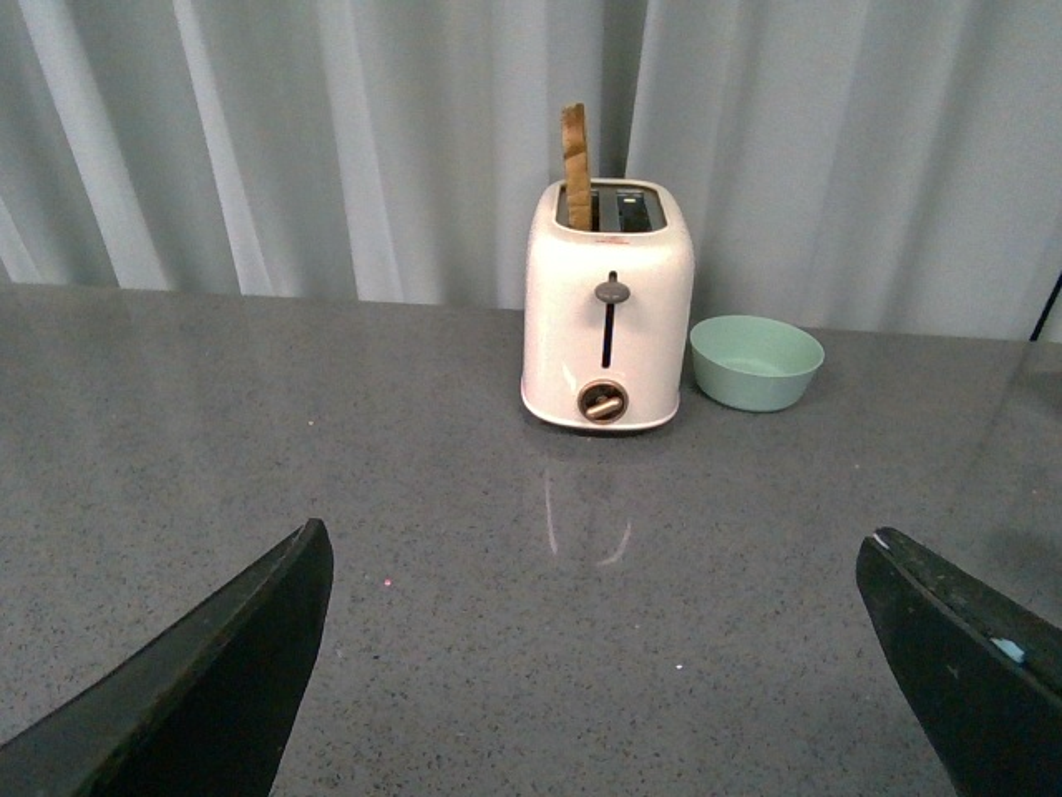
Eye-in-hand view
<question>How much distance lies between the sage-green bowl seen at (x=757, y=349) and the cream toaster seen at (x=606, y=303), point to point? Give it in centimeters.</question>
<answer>Around 26.5 cm.</answer>
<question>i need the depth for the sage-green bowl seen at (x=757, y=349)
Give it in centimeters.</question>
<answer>I'd say 66.7 cm.</answer>
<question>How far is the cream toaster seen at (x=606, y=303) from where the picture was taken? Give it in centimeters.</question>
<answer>I'd estimate 46.9 cm.</answer>
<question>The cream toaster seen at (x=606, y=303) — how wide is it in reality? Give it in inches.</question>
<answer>I'd estimate 4.8 in.</answer>
